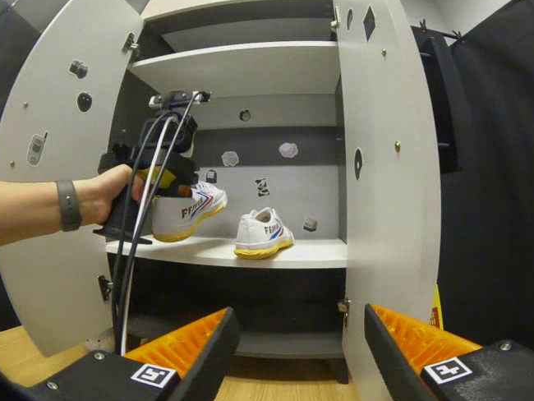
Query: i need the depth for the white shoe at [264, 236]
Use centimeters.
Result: Somewhere near 37.1 centimeters.
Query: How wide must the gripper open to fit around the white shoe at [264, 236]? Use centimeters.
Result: Probably around 8.1 centimeters.
